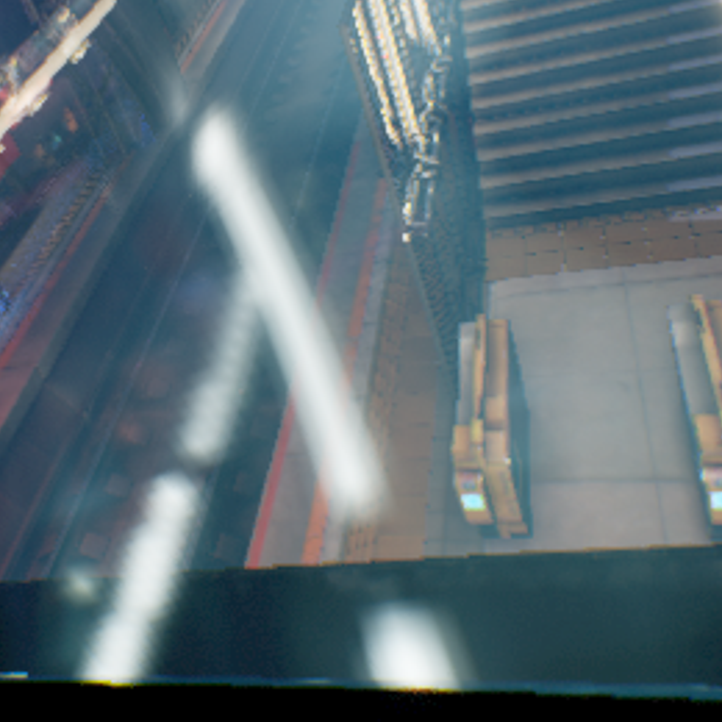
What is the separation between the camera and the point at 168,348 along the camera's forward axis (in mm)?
14976

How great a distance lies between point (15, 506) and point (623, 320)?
8.59 meters

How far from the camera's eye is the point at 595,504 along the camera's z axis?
9650 millimetres

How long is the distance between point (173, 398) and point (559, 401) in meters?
6.24

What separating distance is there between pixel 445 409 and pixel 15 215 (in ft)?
36.4

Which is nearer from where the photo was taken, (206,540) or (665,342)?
(665,342)

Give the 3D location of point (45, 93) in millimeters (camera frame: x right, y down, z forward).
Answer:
(-7282, -6204, 18962)

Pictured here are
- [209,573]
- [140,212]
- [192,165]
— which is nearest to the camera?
[209,573]

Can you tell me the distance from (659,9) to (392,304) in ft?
18.5

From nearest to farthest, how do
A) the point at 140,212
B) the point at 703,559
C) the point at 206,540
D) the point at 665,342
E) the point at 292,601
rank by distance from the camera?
1. the point at 703,559
2. the point at 292,601
3. the point at 665,342
4. the point at 206,540
5. the point at 140,212

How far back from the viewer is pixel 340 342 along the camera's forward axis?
1234 cm

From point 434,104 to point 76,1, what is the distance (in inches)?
279

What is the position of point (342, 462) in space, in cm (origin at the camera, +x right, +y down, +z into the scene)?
(-31, 110, 1078)

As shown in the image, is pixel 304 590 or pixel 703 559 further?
pixel 304 590

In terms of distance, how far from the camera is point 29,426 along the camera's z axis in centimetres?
1346

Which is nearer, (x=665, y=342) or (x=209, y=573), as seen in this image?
(x=209, y=573)

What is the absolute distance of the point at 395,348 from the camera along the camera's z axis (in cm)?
1197

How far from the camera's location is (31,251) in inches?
651

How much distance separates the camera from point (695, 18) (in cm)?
1299

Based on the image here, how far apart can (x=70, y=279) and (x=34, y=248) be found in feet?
6.01

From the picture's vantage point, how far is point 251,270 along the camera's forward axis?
53.6 feet

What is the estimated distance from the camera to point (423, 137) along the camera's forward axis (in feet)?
35.7

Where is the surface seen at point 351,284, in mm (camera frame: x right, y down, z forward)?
(-231, -1184, 13238)
